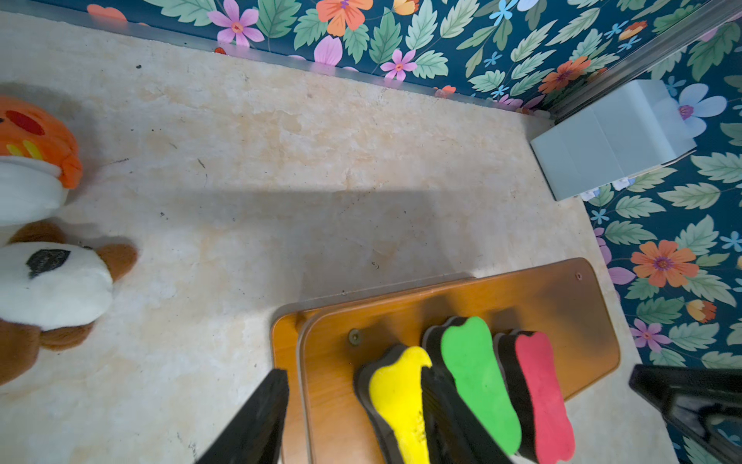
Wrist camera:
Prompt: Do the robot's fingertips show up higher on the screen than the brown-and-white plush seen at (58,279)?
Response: no

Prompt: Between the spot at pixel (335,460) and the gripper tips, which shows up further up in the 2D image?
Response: the gripper tips

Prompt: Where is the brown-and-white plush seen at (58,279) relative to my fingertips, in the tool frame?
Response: 21.1 centimetres left / 2.0 centimetres down / 8.6 centimetres forward

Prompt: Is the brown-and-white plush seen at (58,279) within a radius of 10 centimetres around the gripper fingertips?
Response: no

